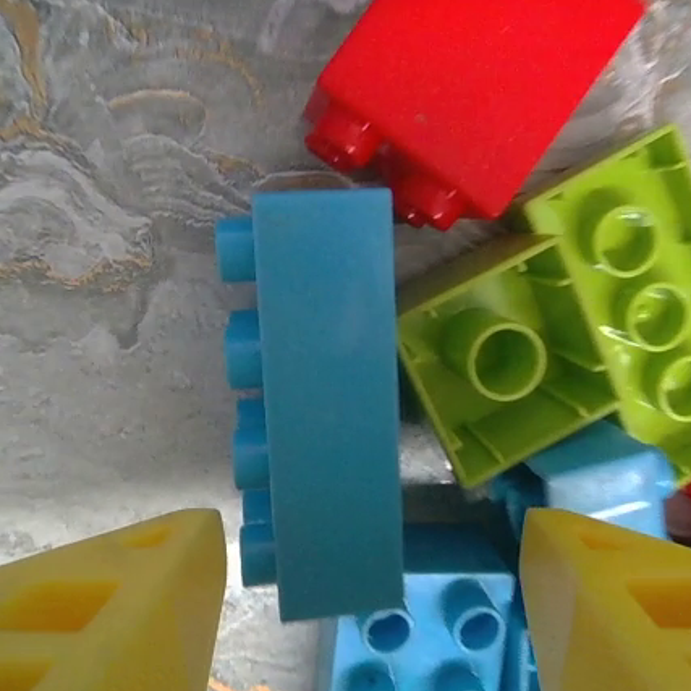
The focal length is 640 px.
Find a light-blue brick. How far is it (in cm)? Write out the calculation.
Position in the image: (322, 400)
Opposite edges: (302, 191), (317, 614)
Apparent size = sqrt((317 - 302)^2 + (614 - 191)^2) = 423 px
Real size: about 6.2 cm
Distance from the camera = focal length * real size / apparent size = 640 * 6.2 / 423 = 9.4 cm
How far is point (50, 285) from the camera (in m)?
0.11
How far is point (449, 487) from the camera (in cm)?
12.9
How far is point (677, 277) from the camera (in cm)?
12.3
